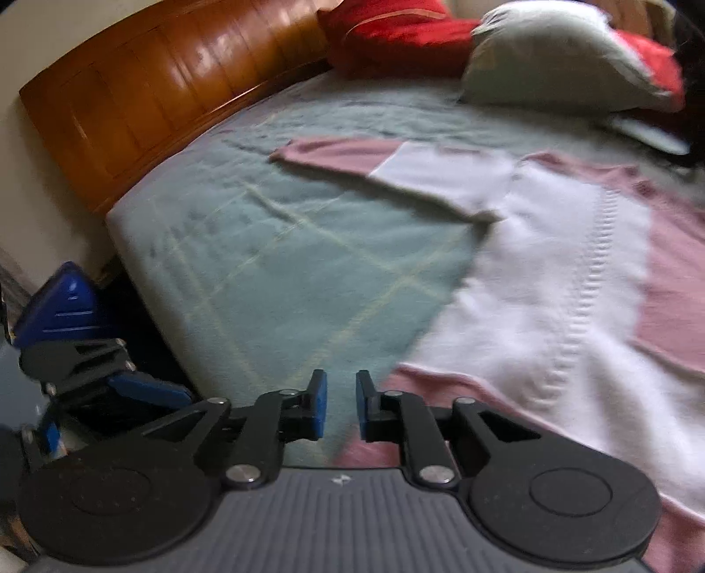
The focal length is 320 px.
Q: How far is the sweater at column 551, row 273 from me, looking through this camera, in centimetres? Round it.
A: 23 cm
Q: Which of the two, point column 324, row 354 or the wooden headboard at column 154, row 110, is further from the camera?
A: the wooden headboard at column 154, row 110
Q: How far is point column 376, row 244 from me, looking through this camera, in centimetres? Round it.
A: 31 cm
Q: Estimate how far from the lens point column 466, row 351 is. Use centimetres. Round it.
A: 21 cm
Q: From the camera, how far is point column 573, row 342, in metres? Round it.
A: 0.18 m
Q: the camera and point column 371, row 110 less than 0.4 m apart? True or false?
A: false
